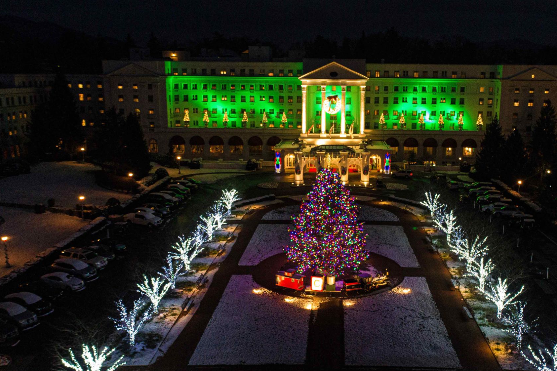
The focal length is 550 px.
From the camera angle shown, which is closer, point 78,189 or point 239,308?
point 239,308

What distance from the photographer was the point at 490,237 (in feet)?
155

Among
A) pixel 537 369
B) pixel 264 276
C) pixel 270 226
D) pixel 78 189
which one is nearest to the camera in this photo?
pixel 537 369

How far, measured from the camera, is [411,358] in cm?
2784

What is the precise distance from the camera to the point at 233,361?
28212mm

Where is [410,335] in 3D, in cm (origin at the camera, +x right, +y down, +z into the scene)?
(754, 856, 3033)

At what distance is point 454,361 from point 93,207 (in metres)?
41.5

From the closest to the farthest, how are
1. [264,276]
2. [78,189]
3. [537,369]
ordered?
[537,369] < [264,276] < [78,189]

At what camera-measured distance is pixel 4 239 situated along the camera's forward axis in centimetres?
4189

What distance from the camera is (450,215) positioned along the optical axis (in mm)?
48673

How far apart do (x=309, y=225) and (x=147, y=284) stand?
36.9ft

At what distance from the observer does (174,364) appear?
92.5 feet

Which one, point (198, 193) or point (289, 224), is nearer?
point (289, 224)

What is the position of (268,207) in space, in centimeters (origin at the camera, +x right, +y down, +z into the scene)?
(-107, 251, 6184)

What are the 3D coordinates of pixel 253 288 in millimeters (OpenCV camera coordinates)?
(-1703, 7122, 37826)

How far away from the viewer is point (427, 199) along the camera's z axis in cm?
5954

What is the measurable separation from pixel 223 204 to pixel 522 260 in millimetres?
30489

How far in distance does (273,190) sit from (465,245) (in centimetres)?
3218

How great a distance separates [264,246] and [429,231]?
1614 centimetres

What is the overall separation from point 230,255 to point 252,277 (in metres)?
5.85

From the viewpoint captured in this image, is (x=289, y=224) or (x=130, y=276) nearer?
(x=130, y=276)

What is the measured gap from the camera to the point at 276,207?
61866mm

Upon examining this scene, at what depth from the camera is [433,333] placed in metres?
30.5
